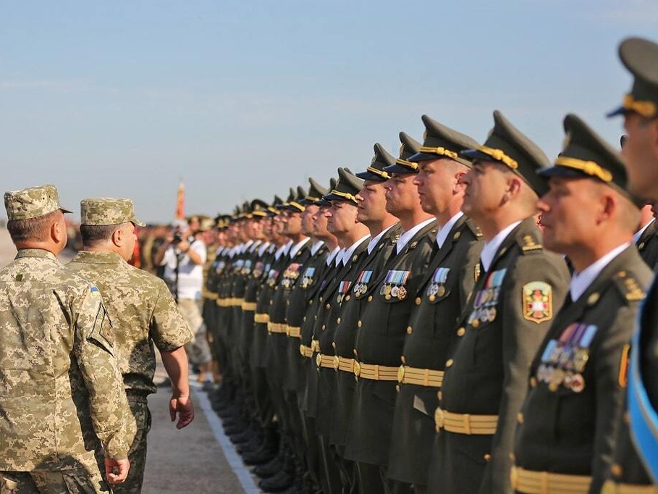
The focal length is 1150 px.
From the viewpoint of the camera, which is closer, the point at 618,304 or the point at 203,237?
the point at 618,304

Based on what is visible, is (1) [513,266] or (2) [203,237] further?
(2) [203,237]

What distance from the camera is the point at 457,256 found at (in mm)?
5251

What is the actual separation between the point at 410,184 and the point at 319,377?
1.72m

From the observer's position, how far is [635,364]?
2746mm

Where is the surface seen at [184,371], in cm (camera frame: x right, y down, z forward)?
(-80, 69, 633)

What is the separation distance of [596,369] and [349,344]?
354cm

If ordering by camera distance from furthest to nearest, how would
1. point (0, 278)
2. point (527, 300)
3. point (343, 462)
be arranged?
1. point (343, 462)
2. point (0, 278)
3. point (527, 300)

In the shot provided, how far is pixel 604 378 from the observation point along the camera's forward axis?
10.3 ft

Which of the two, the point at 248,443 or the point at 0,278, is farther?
the point at 248,443

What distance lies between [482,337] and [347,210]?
3.79m

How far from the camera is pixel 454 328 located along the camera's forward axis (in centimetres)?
517

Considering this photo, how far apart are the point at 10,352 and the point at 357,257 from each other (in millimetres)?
2715

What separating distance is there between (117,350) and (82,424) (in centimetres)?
75

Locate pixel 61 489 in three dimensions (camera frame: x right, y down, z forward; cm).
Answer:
(-125, 113, 536)

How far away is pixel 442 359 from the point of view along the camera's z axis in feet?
17.1

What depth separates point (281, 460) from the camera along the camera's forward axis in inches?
398

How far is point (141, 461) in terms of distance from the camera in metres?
5.99

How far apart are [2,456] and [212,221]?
15315mm

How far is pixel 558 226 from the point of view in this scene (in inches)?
137

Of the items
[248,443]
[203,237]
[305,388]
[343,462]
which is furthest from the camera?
[203,237]

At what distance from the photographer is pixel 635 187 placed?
9.23 ft

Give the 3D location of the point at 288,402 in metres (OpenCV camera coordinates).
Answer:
(-0.35, 1.34, 9.88)
